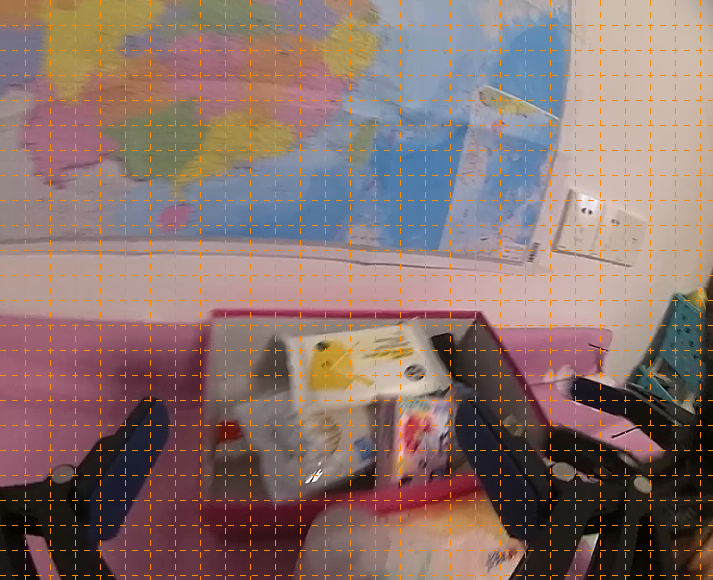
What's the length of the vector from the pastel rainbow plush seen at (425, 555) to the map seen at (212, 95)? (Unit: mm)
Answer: About 387 millimeters.
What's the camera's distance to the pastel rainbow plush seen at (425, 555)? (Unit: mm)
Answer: About 176 millimeters.
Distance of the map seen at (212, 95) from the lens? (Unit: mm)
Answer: About 236 millimeters.
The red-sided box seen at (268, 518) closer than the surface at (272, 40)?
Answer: Yes.
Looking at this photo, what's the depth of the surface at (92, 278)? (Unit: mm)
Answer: About 287 millimeters.
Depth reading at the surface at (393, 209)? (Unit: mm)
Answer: About 331 millimeters.
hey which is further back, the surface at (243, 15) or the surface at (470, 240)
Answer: The surface at (470, 240).
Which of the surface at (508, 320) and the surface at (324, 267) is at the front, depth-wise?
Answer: The surface at (324, 267).
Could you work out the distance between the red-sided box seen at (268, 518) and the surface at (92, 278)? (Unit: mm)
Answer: About 302 millimeters.
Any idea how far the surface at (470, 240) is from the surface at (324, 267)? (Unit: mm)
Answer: About 167 millimeters.
